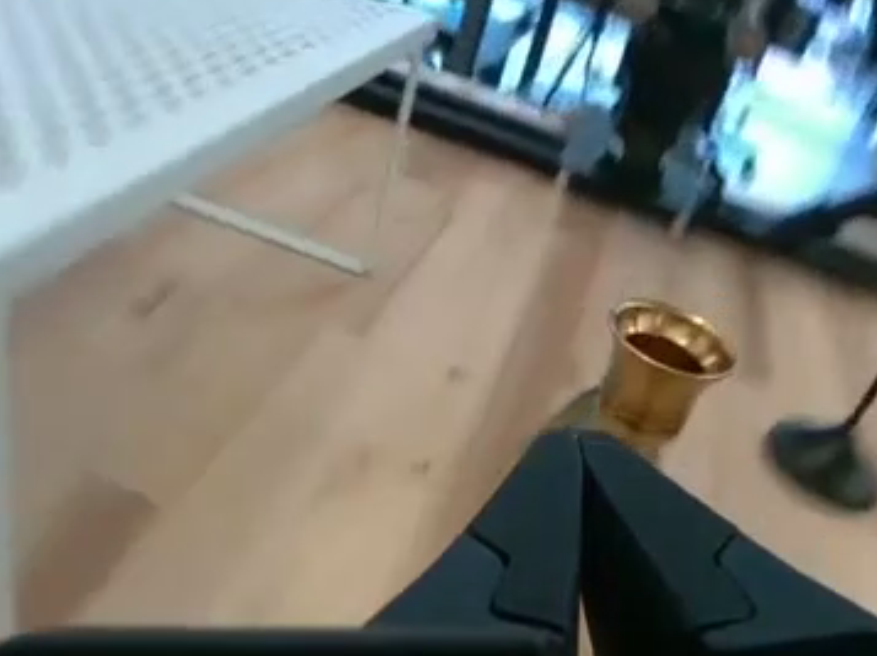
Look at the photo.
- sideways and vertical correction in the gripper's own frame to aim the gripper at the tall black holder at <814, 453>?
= Right 16.5cm and down 16.3cm.
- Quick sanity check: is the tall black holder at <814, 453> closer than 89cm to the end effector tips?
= Yes.
